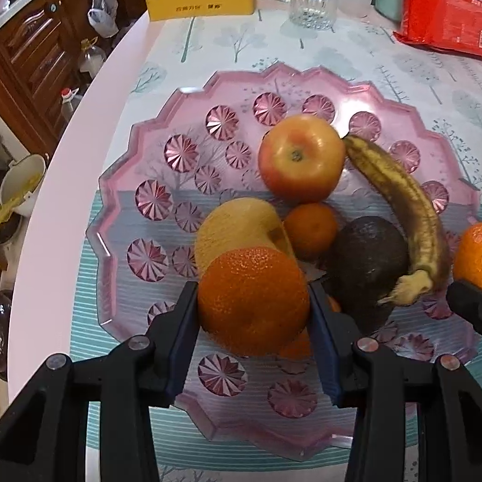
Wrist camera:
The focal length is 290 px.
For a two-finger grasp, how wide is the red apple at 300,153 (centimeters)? 5.9 cm
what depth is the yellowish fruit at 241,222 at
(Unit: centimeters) 15.8 cm
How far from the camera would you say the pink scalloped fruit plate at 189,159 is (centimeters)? 21.1 cm
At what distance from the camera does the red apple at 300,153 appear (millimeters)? 187 mm
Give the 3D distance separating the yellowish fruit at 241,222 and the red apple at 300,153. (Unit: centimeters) 6.7 cm
